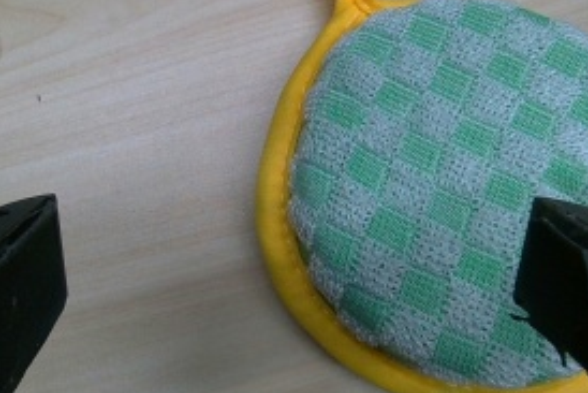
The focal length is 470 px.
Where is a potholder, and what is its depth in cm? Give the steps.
Position in the image: (460, 110)
Edges: (388, 387), (546, 18)
Apparent span = √((546 - 388)² + (387 - 18)²) = 401 px
True span ≈ 11.5 cm
Depth = focal length × true span / apparent span = 470 × 11.5 / 401 = 13.5 cm
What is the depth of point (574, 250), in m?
0.075
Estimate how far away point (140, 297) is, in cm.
14.6
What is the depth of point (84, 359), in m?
0.141
